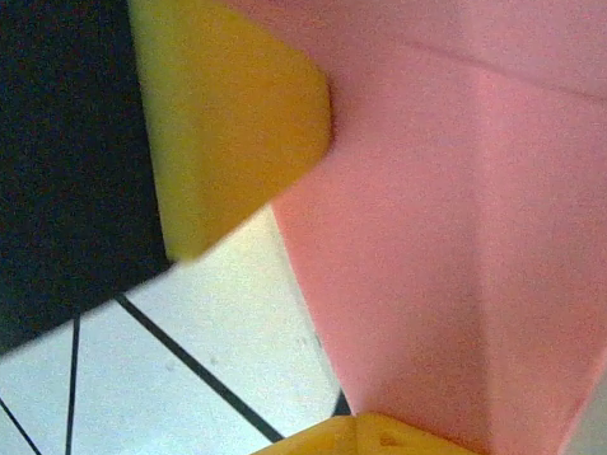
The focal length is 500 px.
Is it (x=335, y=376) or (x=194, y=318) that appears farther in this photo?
(x=194, y=318)

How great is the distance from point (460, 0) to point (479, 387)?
0.057 m

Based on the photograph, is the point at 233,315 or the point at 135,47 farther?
the point at 233,315

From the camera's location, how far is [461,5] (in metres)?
0.071

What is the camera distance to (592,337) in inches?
2.51

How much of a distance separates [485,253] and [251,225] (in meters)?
0.050

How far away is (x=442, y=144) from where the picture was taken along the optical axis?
7.5 centimetres

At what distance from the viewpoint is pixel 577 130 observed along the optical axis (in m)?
0.063

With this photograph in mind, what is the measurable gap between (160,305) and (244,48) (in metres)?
0.084

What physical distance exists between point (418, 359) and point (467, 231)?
0.024 m

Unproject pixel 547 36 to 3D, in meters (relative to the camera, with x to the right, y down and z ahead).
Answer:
(0.032, -0.025, 0.064)

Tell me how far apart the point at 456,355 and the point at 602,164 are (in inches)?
1.40

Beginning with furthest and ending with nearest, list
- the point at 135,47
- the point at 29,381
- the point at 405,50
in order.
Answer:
the point at 29,381 → the point at 405,50 → the point at 135,47

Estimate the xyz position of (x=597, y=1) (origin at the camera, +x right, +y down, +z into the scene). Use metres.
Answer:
(0.036, -0.027, 0.060)

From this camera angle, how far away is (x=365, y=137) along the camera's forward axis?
8.4 cm

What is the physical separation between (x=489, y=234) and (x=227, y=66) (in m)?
0.043

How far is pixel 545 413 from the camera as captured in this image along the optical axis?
2.72 inches

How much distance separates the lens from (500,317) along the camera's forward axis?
0.072 metres

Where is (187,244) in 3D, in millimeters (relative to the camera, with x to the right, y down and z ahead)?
(-14, 2, 62)

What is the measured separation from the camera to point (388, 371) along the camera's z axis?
8.6 cm

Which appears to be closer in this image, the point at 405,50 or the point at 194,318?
the point at 405,50

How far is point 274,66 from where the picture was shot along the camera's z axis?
7.2 cm

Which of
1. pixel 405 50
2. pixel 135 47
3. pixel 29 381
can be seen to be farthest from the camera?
pixel 29 381
